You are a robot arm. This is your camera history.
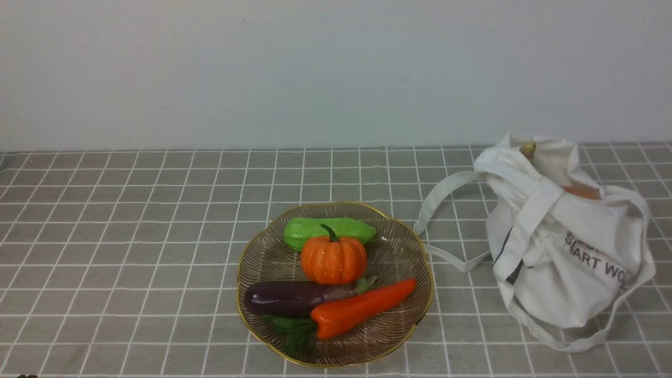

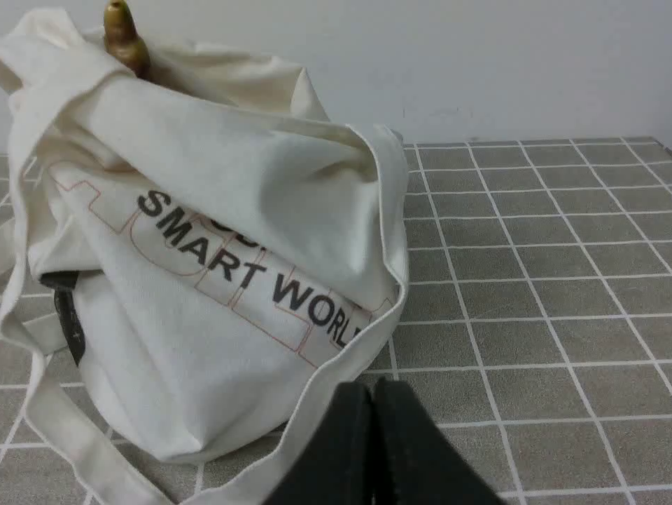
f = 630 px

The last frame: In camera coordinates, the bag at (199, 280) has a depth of 26.8 centimetres.
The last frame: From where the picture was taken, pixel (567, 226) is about 47.5 centimetres away.
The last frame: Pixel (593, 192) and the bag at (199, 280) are 37.0 centimetres apart.
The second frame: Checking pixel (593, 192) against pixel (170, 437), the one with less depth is pixel (170, 437).
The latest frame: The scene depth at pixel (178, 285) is 26.2 centimetres.
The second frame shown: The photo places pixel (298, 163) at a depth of 27.9 centimetres.
